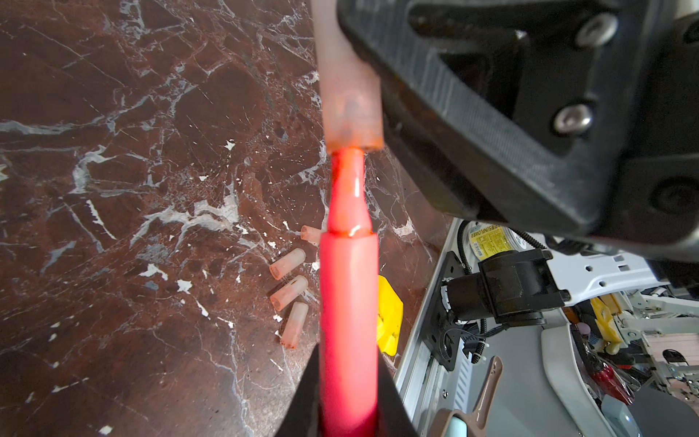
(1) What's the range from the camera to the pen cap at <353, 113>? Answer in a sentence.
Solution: The pen cap at <353, 113> sits about 0.060 m away.
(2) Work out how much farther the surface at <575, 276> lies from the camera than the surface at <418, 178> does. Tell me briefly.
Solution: Looks like 0.189 m.
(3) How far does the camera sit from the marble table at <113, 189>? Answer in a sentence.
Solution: The depth is 0.186 m.
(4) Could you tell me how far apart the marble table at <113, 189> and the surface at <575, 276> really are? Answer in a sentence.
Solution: It comes to 0.458 m.
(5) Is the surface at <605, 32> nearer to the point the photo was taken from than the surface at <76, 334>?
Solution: yes
